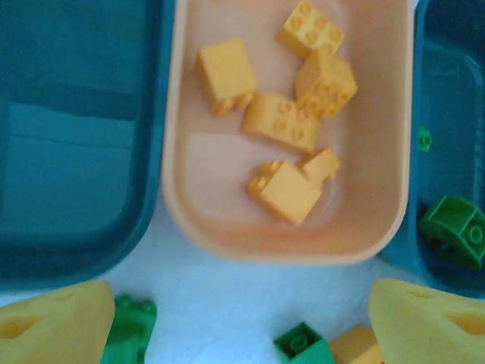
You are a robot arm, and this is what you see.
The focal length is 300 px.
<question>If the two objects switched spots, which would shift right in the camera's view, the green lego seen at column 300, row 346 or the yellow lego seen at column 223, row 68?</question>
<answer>the yellow lego</answer>
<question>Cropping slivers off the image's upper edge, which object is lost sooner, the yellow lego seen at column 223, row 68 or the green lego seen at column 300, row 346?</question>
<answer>the yellow lego</answer>
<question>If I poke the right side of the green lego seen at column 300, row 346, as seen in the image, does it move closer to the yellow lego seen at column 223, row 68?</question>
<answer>yes</answer>
